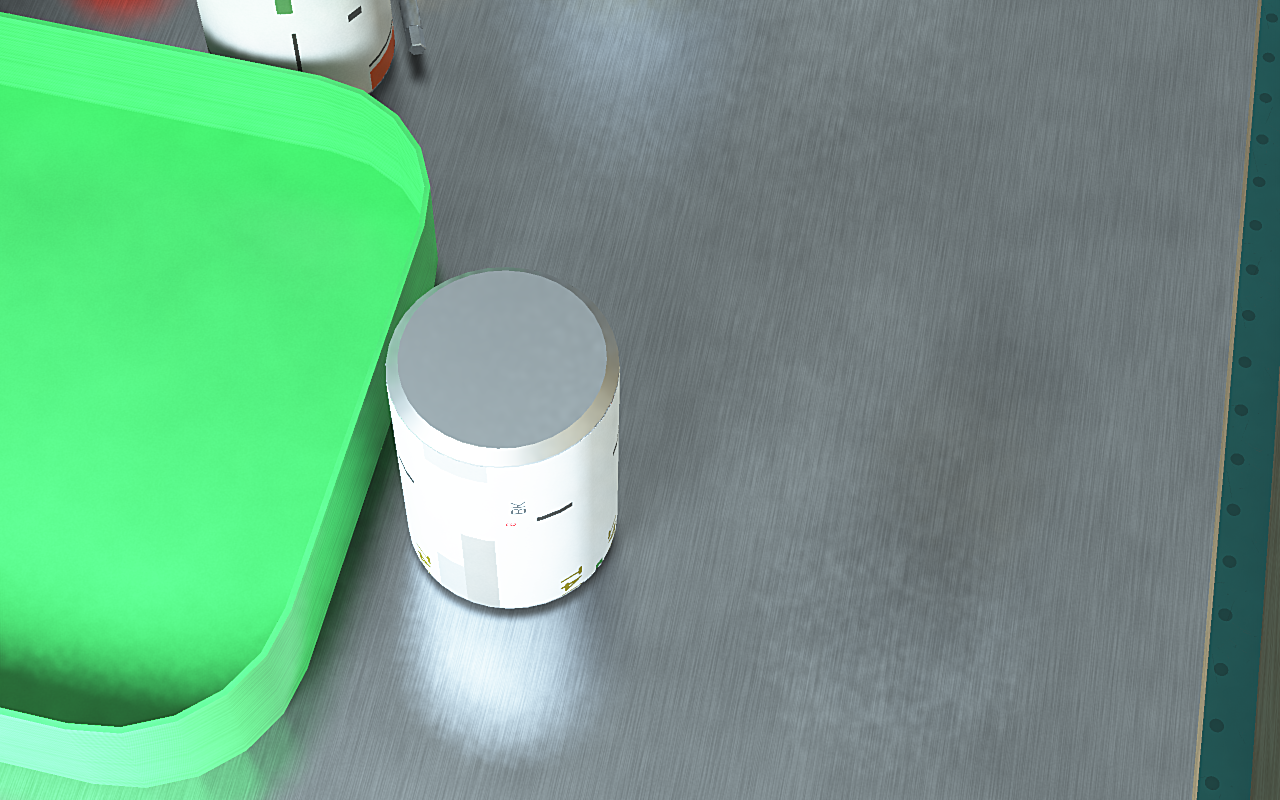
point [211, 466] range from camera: 32.1 inches.
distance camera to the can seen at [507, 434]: 27.6 inches.
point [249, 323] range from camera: 33.3 inches.
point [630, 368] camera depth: 33.2 inches.
